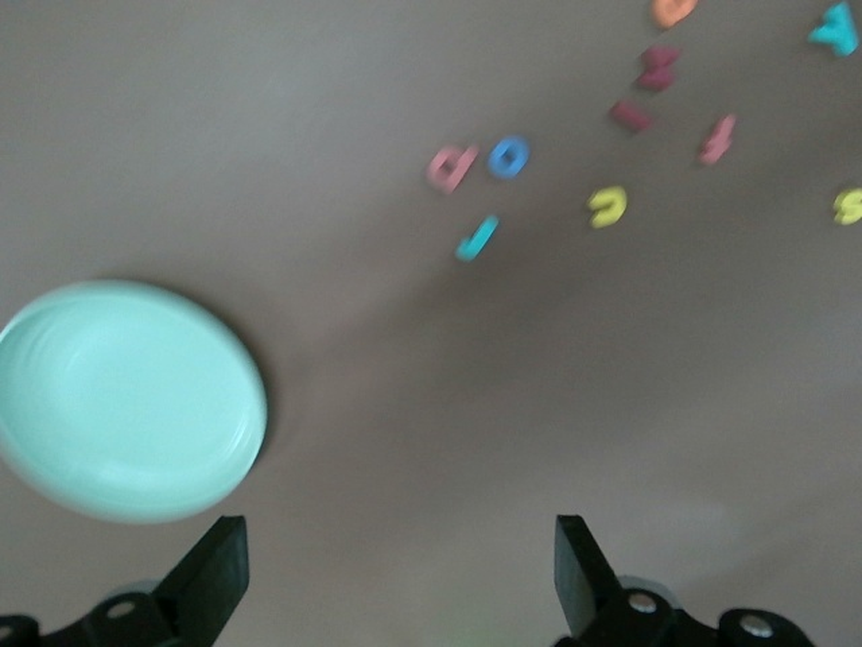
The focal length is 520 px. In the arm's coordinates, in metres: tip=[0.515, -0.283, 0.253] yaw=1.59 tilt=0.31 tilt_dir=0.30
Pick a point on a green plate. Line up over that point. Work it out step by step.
Green plate: at (132, 401)
Where the gripper would land: (390, 282)
Error right in the image ≈ -0.210 m
Error up in the image ≈ -0.086 m
Image right, in the arm's axes = (cos(yaw), sin(yaw)) = (cos(1.59), sin(1.59)) = (-0.019, 1.000)
Image up, in the arm's axes = (-sin(yaw), cos(yaw)) = (-1.000, -0.019)
Move = error right · image right + error up · image up = -0.210 · (-0.019, 1.000) + (-0.086) · (-1.000, -0.019) = (0.090, -0.208) m
New position = tip + move = (0.515, -0.283) + (0.090, -0.208) = (0.605, -0.491) m
Length of the move = √(0.090² + (-0.208)²) = 0.227 m
Already lined up (within 0.02 m)? 0.227 ≥ 0.02, so no
